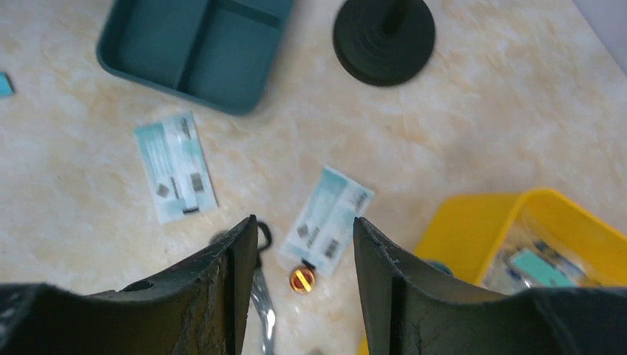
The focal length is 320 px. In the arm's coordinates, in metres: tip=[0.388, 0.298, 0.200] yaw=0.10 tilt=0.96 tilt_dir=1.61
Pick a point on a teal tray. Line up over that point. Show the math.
Teal tray: at (190, 47)
Spot straight below the gripper: (293, 215)
Offset right in the picture ≈ -0.102 m
Offset up in the picture ≈ 0.160 m
Picture right, in the arm's axes = (cos(yaw), sin(yaw)) = (cos(0.10), sin(0.10)) = (0.995, 0.100)
Picture up, in the arm's axes = (-sin(yaw), cos(yaw)) = (-0.100, 0.995)
Move = offset right × picture right + offset up × picture up = -0.102 × (0.995, 0.100) + 0.160 × (-0.100, 0.995) = (-0.117, 0.149) m
Goal = tip + move = (0.388, 0.298) + (-0.117, 0.149) = (0.271, 0.447) m
Length of the move = √((-0.117)² + 0.149²) = 0.189 m
Lined up before the move (within 0.02 m)? 0.189 ≥ 0.02, so no
